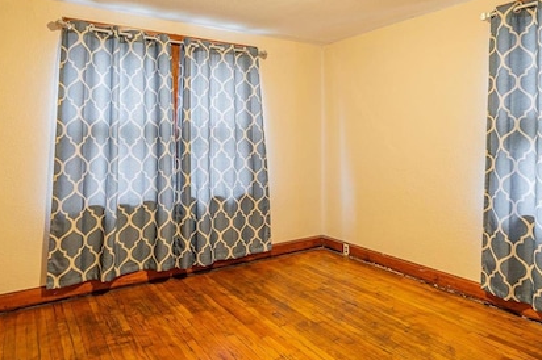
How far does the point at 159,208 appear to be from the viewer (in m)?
3.55

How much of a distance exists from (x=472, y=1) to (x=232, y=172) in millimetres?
2559

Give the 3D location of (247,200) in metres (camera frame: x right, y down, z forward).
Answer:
(-0.22, 0.19, 4.00)

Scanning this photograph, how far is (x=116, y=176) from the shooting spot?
3326 mm

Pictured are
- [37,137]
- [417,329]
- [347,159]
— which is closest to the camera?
[417,329]

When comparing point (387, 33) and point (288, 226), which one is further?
point (288, 226)

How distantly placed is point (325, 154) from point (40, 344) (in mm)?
3107

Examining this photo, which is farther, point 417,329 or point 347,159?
point 347,159

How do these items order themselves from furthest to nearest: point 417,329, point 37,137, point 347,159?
point 347,159 → point 37,137 → point 417,329

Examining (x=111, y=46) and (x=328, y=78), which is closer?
(x=111, y=46)

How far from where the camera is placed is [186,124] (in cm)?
360

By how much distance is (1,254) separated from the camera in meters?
3.10

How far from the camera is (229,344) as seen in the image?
8.29 ft

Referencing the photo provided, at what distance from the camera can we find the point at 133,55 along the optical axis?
3333 mm

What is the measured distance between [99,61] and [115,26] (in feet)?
1.04

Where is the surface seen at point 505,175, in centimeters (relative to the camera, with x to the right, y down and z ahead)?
(167, -4, 270)

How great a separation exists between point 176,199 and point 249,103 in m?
1.15

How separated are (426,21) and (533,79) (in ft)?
3.68

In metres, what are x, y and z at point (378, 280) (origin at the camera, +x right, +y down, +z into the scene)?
(0.96, 0.88, 3.53)

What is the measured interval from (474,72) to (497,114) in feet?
1.46

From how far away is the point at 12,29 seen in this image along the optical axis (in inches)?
117

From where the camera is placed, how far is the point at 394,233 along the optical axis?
377cm

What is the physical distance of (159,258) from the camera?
357 cm
